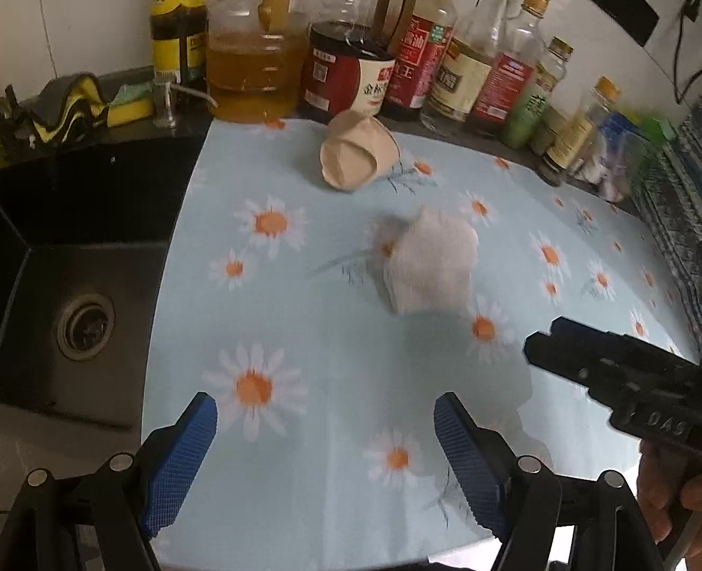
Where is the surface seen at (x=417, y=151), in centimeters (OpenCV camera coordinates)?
(8.0, -16.0, 36.3)

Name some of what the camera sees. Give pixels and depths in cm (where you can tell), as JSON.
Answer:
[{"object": "black sink", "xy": [35, 276]}, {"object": "crumpled white tissue", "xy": [430, 263], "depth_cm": 23.1}, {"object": "daisy-print tablecloth", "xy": [326, 361], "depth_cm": 21.3}, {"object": "squashed beige paper cup", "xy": [356, 152], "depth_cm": 26.4}]

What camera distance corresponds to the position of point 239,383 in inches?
7.55

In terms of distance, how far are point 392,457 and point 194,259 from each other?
0.200 meters

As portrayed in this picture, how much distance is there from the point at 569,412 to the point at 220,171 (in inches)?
15.44

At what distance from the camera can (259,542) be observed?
0.472ft

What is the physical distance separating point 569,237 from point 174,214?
52.9cm

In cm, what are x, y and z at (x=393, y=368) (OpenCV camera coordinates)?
(3.0, 5.7, 22.0)

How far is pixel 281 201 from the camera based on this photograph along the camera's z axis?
10.85 inches

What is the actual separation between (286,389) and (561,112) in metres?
0.525

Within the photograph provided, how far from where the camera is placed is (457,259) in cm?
23.6

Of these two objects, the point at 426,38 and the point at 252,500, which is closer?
the point at 252,500

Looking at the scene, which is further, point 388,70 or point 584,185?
point 584,185

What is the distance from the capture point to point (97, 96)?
27.1 cm

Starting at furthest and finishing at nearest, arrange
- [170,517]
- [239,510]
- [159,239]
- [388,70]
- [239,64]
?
1. [159,239]
2. [388,70]
3. [239,64]
4. [239,510]
5. [170,517]

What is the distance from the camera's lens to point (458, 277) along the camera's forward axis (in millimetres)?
234

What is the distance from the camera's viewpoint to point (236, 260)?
0.236 m

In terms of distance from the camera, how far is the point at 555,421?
0.741ft
